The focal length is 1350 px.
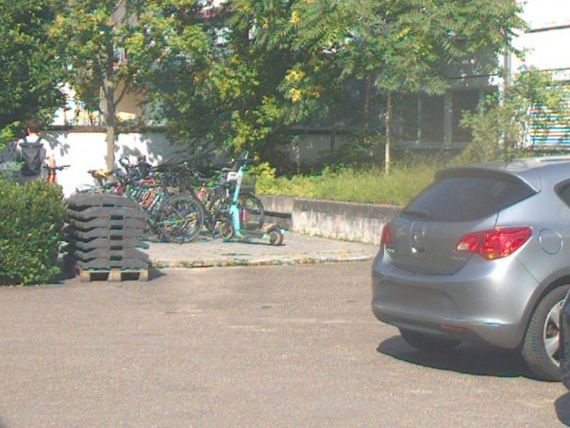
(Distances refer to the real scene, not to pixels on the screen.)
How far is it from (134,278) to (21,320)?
410 centimetres

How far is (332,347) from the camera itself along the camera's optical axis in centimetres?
1075

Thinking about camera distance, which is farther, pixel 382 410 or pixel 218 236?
pixel 218 236

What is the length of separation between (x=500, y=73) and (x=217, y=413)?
16.1 meters

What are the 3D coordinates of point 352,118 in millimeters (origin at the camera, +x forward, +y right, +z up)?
(26537, 1319, 1799)

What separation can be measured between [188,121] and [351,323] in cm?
1492

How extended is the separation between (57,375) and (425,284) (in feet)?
8.50

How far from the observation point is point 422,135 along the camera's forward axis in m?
29.9

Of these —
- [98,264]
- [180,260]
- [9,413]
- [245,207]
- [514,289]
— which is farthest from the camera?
[245,207]

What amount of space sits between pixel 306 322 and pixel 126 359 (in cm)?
273

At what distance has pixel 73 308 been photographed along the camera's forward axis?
1334 cm

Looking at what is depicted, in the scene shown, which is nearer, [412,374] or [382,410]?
[382,410]

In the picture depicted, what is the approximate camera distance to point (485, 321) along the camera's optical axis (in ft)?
29.6

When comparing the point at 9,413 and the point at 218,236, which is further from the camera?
the point at 218,236

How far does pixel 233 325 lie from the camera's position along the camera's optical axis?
1213 cm

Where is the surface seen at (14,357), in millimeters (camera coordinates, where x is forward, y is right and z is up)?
(9923, -1976, -997)

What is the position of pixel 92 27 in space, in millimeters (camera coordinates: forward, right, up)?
(22905, -3300, 3044)

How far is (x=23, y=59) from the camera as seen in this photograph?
2768cm

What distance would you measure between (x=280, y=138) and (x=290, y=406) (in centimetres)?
1880

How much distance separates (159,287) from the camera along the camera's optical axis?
15423 mm

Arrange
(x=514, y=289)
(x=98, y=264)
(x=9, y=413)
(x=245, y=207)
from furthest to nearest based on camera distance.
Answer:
(x=245, y=207) > (x=98, y=264) > (x=514, y=289) > (x=9, y=413)

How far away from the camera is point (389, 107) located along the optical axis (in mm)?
27765

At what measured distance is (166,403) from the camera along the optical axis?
8124 mm
